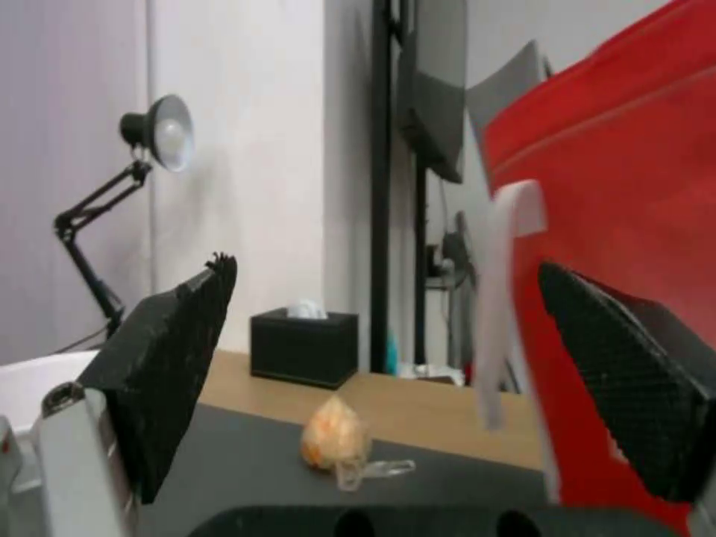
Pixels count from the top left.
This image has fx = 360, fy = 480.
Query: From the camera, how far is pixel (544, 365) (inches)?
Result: 7.9 inches
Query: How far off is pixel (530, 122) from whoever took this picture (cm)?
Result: 20.2 centimetres
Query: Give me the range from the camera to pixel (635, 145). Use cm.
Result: 15.3 centimetres
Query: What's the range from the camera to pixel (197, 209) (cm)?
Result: 95.6 centimetres
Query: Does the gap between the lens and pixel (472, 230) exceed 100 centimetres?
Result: yep
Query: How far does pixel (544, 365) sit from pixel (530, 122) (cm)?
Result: 10.3 centimetres
